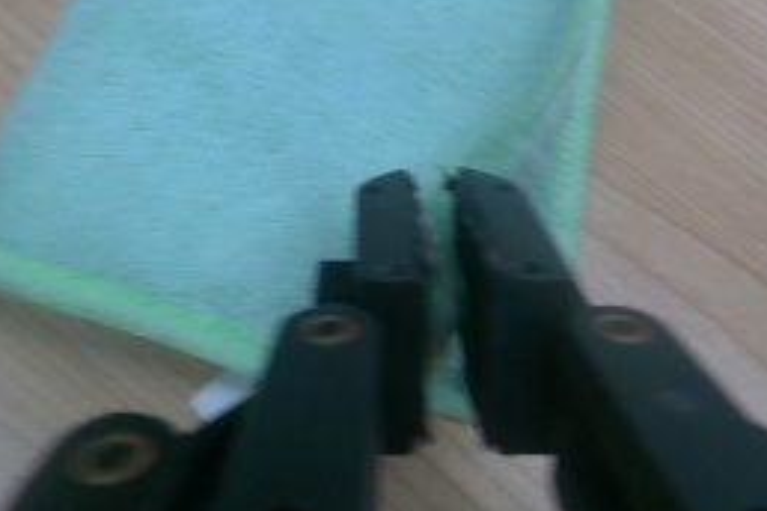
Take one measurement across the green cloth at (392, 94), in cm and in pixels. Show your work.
Actual size ≈ 12.9 cm
Opposite edges: (54, 30), (589, 132)
Size in the image = √((589 − 54)² + (132 − 30)²) = 545 px
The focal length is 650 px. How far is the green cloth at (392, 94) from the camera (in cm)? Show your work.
Distance from the camera = focal length × actual size ÷ size in the image = 650 × 12.9 ÷ 545 = 15.4 cm
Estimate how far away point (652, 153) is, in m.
0.145
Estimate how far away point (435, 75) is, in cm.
14.9
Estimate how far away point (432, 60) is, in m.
0.151
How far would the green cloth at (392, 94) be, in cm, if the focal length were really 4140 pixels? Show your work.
Distance from the camera = focal length × actual size ÷ size in the image = 4140 × 12.9 ÷ 545 = 98.0 cm
